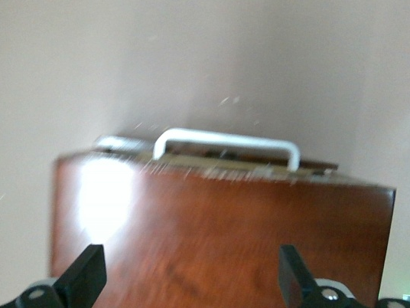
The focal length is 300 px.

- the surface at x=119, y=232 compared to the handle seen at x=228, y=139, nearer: the surface at x=119, y=232
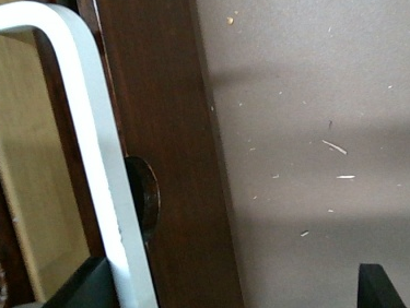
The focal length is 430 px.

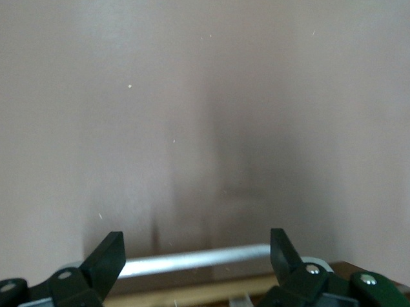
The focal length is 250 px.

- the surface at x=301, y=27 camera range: 0.41 m
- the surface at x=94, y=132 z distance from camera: 0.36 m
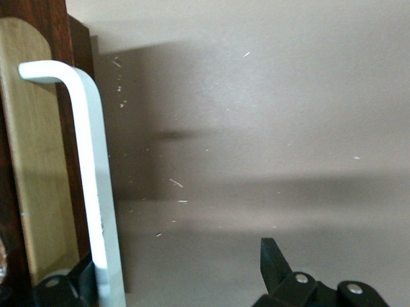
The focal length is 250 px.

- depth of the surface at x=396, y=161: 0.23 m
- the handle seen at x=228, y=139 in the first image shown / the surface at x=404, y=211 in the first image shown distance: 0.41 m
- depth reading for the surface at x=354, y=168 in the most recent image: 0.24 m
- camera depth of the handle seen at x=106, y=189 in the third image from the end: 0.14 m
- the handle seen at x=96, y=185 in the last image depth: 0.12 m
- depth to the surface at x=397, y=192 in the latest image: 0.23 m
